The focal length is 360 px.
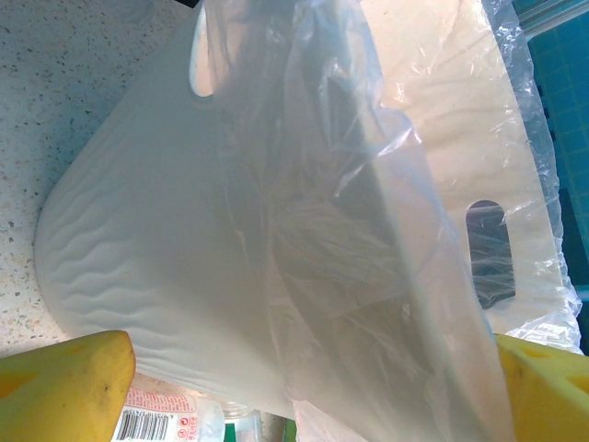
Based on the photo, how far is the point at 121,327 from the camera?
17.8cm

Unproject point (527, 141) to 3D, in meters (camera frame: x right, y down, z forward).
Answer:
(0.169, -0.057, 0.257)

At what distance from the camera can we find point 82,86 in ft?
1.071

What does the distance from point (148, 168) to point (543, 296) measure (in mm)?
249

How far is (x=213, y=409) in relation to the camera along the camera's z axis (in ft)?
0.963

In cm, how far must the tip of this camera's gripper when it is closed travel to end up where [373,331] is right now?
2.7

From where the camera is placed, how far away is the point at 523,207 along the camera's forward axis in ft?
0.840

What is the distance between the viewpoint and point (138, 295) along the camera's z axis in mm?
153

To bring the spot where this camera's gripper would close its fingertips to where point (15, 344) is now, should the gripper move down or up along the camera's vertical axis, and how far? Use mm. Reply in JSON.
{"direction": "down", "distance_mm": 54}

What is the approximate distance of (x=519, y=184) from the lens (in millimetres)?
259

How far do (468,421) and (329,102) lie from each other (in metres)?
0.067

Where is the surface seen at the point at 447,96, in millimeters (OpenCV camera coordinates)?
(115, -93, 266)

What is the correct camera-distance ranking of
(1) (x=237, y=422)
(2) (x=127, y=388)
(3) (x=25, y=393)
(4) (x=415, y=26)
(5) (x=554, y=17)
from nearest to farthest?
1. (3) (x=25, y=393)
2. (2) (x=127, y=388)
3. (4) (x=415, y=26)
4. (1) (x=237, y=422)
5. (5) (x=554, y=17)

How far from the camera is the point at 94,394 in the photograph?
7.8 centimetres

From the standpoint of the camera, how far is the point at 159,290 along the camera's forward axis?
14.0 centimetres

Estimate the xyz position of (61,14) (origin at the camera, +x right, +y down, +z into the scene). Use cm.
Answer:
(-21.5, -19.0, 32.6)

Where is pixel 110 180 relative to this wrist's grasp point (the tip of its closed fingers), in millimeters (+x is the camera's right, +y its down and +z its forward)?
(-86, -53, 71)

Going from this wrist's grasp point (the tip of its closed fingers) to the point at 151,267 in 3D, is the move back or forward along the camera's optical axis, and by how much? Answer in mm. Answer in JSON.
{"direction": "forward", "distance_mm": 48}

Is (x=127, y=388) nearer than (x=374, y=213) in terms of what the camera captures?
No

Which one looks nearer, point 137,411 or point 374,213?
point 374,213

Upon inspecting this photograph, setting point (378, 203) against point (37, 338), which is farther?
point (37, 338)

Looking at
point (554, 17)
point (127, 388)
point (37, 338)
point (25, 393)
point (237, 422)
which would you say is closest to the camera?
point (25, 393)

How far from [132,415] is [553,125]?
769 millimetres

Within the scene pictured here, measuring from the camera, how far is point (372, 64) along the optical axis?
0.242 ft

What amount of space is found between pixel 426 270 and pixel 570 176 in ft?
2.427

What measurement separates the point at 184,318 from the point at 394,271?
0.093m

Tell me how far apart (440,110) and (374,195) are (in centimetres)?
24.0
